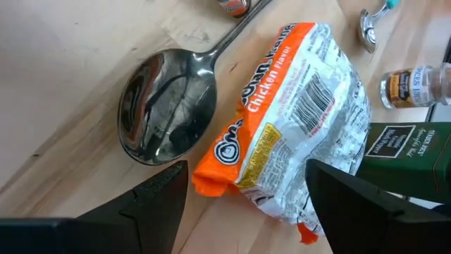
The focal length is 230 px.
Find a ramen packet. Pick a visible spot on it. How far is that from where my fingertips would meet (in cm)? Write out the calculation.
Where the fingertips would meet: at (248, 169), depth ≈ 11.0 cm
Ramen packet: at (292, 112), depth ≈ 11.6 cm
Forward = object depth − fingertip depth = 11.6 − 11.0 = 0.6 cm
Right of the fingertips ≈ 2.3 cm
Down from the fingertips ≈ -2.8 cm
Straight-line distance = √(forward² + right² + down²) = √(0.6² + 2.3² + (-2.8)²) = 3.7 cm
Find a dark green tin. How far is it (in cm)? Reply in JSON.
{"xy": [404, 159], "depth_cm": 15.5}
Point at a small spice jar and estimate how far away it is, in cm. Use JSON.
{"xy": [416, 84], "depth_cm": 21.6}
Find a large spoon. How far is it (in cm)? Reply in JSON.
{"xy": [165, 106], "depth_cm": 9.2}
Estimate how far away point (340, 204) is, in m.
0.08
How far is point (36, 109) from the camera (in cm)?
9.2
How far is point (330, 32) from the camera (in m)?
0.14
